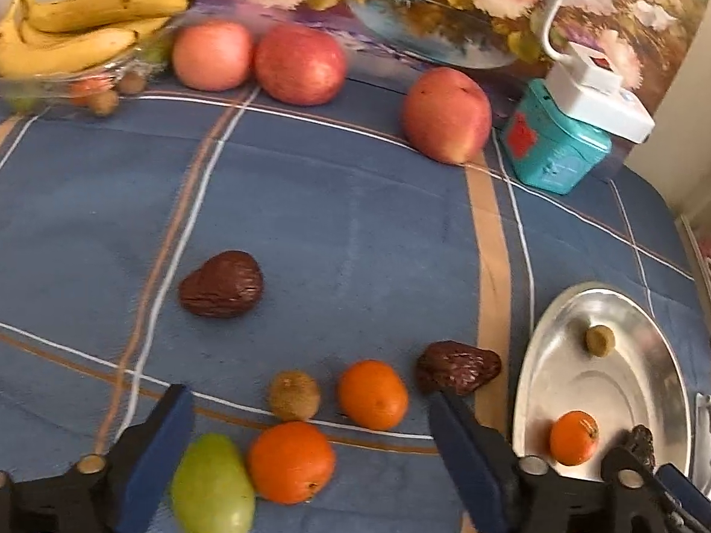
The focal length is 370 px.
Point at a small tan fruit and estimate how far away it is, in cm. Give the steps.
Location: (293, 395)
Edges: (269, 395), (320, 395)
Size in pixels = 320 - 269 = 51 px
Actual size ~ 2.4 cm
Depth = focal length * actual size / size in pixels = 370 * 2.4 / 51 = 17.4 cm
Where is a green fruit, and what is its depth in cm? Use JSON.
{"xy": [212, 493], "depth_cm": 13.2}
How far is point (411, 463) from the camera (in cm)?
17.7
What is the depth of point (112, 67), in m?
0.21
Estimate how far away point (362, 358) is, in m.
0.20
